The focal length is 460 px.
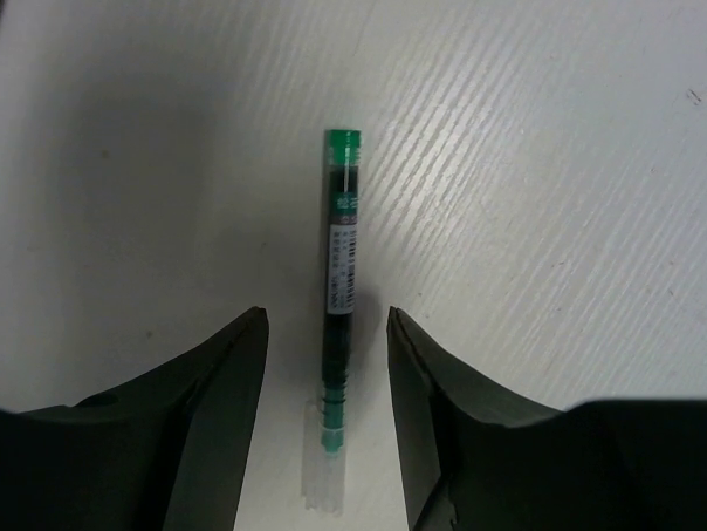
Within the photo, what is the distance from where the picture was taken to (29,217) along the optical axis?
0.140m

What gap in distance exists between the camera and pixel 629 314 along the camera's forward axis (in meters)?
0.174

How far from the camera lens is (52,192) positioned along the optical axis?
13.9cm

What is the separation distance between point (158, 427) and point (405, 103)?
0.384 ft

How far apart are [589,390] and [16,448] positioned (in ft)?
0.625

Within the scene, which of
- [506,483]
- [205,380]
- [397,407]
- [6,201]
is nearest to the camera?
[506,483]

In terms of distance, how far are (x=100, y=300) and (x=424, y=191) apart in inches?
4.46

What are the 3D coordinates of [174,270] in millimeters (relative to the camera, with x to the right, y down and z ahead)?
(-59, 2, 150)

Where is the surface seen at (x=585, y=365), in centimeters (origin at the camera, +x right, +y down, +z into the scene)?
(9.0, 3.9, 17.8)

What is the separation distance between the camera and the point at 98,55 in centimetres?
13.0

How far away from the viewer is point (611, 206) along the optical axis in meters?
0.161

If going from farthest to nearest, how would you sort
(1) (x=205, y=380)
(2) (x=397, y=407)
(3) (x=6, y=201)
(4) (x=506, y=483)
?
(3) (x=6, y=201) → (2) (x=397, y=407) → (1) (x=205, y=380) → (4) (x=506, y=483)

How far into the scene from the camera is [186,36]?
131 mm

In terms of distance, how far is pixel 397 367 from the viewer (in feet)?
0.391

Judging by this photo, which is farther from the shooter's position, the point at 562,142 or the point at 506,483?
the point at 562,142

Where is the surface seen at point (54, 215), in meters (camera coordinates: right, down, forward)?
(-0.094, -0.016, 0.141)

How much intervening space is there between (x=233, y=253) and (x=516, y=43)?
0.111 meters

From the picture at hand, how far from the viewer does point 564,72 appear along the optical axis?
0.478ft

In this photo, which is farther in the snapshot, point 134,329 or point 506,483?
point 134,329

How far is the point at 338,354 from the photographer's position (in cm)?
15.7

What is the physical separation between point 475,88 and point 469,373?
0.308 feet

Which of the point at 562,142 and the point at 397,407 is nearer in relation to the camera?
the point at 397,407
